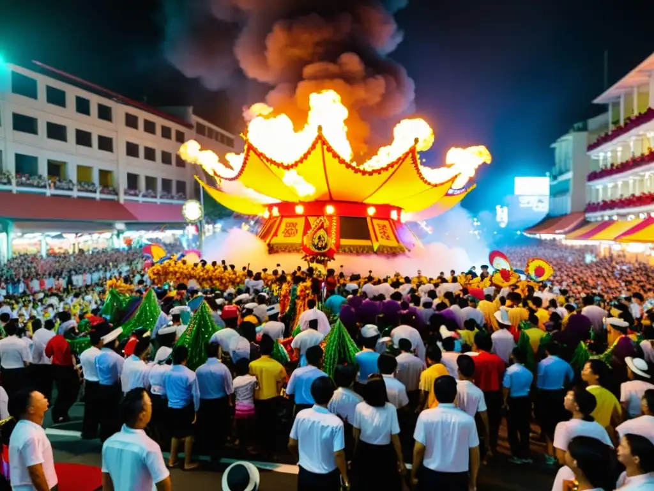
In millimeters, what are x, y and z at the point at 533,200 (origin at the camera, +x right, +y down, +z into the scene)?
(21988, -4792, 52062)

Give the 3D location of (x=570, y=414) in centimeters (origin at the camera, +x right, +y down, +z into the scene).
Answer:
(281, 195, 565)

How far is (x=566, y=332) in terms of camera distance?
7176mm

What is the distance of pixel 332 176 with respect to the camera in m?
16.9

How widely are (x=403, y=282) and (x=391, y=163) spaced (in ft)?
18.8

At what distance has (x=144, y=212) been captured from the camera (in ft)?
109

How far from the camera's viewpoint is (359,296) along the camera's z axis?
942 centimetres

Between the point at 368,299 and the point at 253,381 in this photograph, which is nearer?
the point at 253,381

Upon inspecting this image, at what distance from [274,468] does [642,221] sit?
1999cm

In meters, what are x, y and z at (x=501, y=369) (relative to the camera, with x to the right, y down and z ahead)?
(2.00, 1.41, 5.59)

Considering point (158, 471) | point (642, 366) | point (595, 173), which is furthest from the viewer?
point (595, 173)

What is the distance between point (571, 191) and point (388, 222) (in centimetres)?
2078

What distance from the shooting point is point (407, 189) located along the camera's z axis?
1831 cm

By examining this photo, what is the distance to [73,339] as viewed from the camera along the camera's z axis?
25.9 ft

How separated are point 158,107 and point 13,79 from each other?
58.6 ft

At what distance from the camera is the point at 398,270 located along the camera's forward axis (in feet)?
60.9

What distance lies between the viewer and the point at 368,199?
18.9 m

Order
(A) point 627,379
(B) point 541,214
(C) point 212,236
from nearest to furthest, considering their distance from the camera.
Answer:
(A) point 627,379, (C) point 212,236, (B) point 541,214

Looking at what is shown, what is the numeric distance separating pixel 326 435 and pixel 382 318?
459cm

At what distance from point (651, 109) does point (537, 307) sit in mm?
18342

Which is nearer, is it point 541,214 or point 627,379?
point 627,379

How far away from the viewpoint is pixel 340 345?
605cm

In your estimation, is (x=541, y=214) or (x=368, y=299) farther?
(x=541, y=214)
